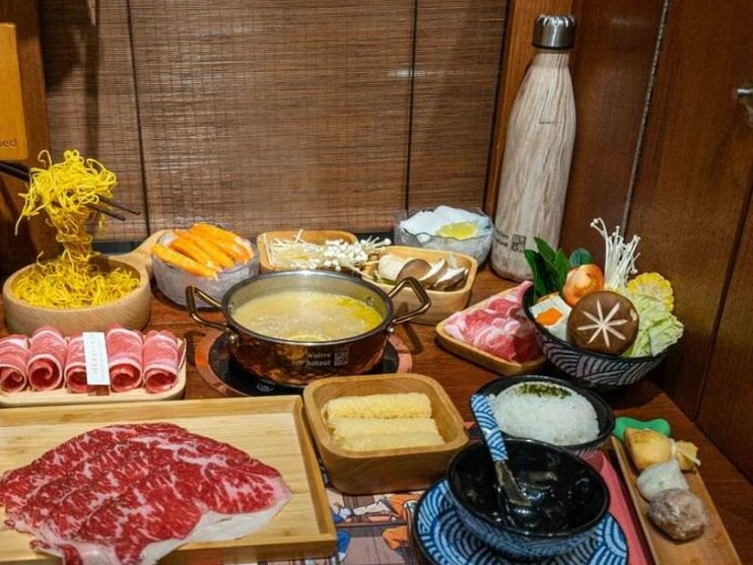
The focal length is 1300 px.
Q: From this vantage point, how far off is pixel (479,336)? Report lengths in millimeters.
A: The camera is 1250 mm from pixel (479,336).
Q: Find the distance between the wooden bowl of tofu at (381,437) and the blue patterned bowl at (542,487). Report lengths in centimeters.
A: They're about 13.8 cm apart.
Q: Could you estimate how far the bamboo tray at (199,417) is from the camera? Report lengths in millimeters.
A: Close to 1137 mm.
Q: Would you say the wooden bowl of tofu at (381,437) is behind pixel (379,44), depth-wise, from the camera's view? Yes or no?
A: no
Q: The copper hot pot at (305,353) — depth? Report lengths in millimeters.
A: Estimated at 1136 mm.
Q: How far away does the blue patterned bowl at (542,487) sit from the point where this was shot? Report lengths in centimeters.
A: It's 100.7 cm away.
